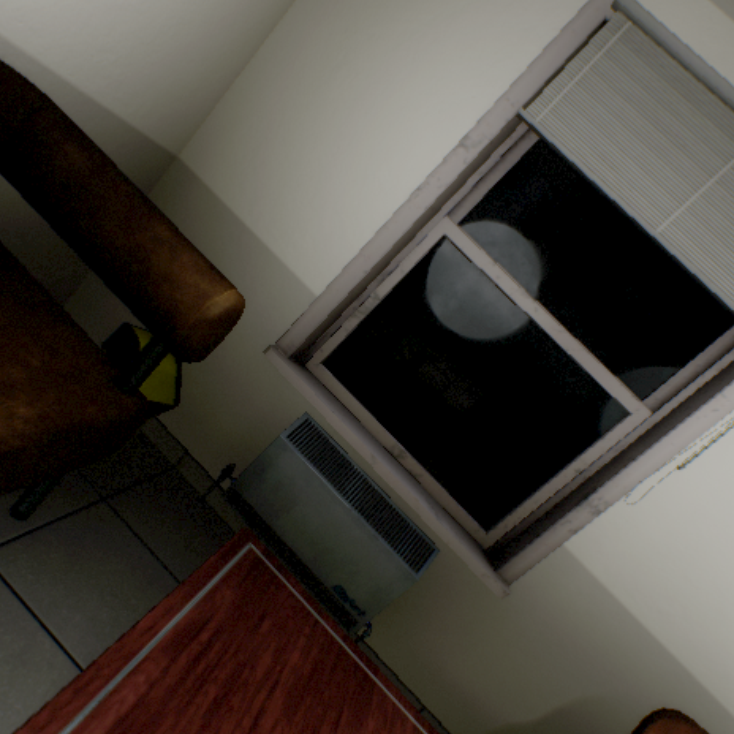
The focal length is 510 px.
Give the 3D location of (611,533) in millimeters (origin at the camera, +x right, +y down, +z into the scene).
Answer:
(919, 644, 1965)

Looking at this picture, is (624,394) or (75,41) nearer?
(75,41)

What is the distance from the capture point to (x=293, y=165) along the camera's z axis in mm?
2092

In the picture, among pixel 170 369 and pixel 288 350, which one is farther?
pixel 288 350

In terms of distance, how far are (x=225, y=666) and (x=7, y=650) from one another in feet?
2.12

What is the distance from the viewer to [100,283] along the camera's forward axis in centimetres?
225

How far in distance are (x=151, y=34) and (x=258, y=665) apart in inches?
73.1

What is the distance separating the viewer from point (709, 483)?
6.27 feet

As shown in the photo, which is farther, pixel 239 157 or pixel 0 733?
pixel 239 157

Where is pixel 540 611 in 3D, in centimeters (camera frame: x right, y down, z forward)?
(68, 98, 201)

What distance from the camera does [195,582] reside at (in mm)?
1008

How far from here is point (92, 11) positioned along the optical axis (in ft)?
4.75

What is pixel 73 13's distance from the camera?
1407 mm

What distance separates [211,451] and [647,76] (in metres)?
2.15

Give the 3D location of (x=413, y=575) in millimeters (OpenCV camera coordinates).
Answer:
(176, 826, 1957)

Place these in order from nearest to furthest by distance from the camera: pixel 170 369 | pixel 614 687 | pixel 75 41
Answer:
pixel 75 41 < pixel 170 369 < pixel 614 687

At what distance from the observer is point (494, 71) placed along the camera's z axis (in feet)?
6.46

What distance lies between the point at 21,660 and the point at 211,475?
1.12m

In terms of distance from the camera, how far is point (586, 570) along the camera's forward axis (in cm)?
198

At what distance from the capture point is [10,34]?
131cm

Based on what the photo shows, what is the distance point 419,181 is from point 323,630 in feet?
5.29

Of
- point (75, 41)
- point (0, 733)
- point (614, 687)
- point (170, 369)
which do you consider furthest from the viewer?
point (614, 687)

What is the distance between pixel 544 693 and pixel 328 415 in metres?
1.43
